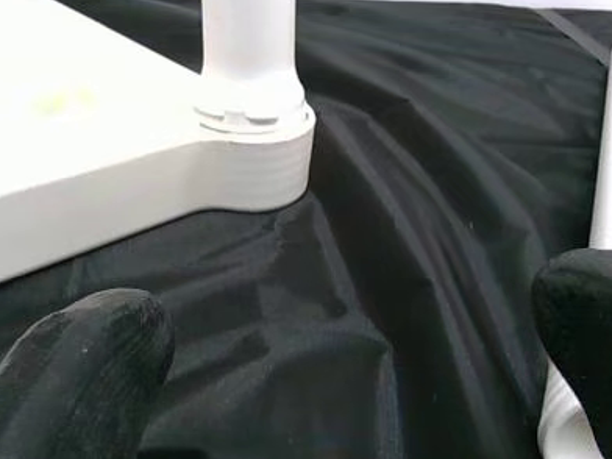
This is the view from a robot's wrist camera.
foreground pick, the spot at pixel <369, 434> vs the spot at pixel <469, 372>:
The spot at pixel <369, 434>.
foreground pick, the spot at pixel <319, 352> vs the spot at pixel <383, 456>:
The spot at pixel <383, 456>.
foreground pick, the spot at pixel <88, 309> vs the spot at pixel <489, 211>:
The spot at pixel <88, 309>.
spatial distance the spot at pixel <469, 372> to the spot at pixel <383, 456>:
45 mm.
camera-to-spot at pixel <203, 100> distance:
244 mm.
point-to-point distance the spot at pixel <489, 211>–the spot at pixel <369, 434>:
138 mm.
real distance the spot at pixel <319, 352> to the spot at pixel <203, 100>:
112 mm.
